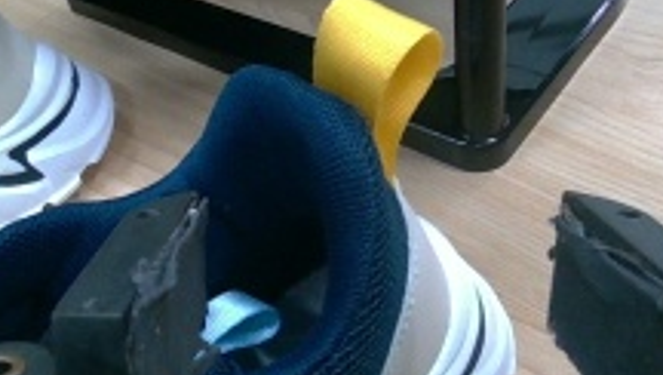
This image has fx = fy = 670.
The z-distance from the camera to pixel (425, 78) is thirteen centimetres.
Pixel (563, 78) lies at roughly twenty-seven centimetres from the camera.
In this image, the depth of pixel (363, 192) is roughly twelve centimetres.
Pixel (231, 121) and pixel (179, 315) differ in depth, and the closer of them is pixel (179, 315).
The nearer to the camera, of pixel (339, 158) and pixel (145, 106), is pixel (339, 158).
